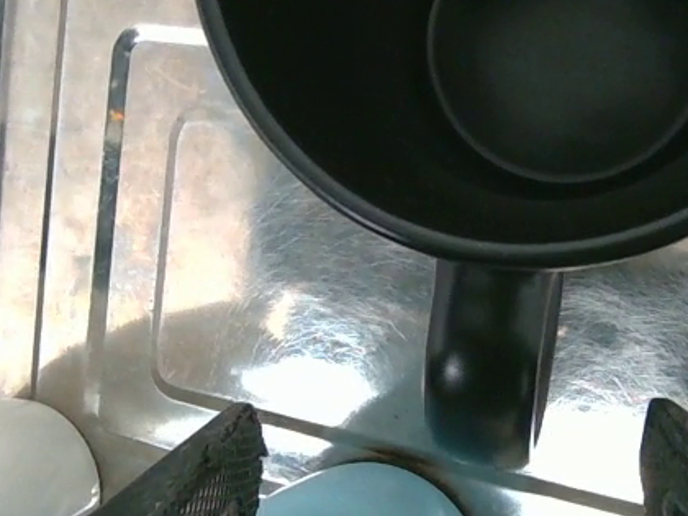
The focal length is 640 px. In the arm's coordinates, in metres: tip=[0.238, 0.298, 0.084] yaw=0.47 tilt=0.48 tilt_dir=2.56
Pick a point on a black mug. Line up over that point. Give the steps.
Black mug: pixel (536, 38)
Where the gripper would land: (523, 325)
Error right in the image ≈ 0.004 m
Error up in the image ≈ 0.073 m
Image right, in the arm's axes = (cos(yaw), sin(yaw)) = (cos(0.47), sin(0.47)) = (0.892, 0.453)
Image up, in the arm's axes = (-sin(yaw), cos(yaw)) = (-0.453, 0.892)
Move = error right × image right + error up × image up = 0.004 × (0.892, 0.453) + 0.073 × (-0.453, 0.892) = (-0.030, 0.067) m
Target = tip + move = (0.238, 0.298) + (-0.030, 0.067) = (0.208, 0.365) m
Length of the move = √((-0.030)² + 0.067²) = 0.073 m
Lined up already (within 0.02 m)? 0.073 ≥ 0.02, so no
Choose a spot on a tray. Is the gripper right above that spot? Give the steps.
Tray: pixel (125, 267)
Where the gripper would land: (523, 325)
Error right in the image ≈ -0.122 m
Error up in the image ≈ 0.013 m
Image right, in the arm's axes = (cos(yaw), sin(yaw)) = (cos(0.47), sin(0.47)) = (0.892, 0.453)
Image up, in the arm's axes = (-sin(yaw), cos(yaw)) = (-0.453, 0.892)
Move = error right × image right + error up × image up = -0.122 × (0.892, 0.453) + 0.013 × (-0.453, 0.892) = (-0.115, -0.044) m
Target = tip + move = (0.238, 0.298) + (-0.115, -0.044) = (0.123, 0.254) m
Length of the move = √((-0.115)² + (-0.044)²) = 0.123 m
Lined up (within 0.02 m)? 0.123 ≥ 0.02, so no
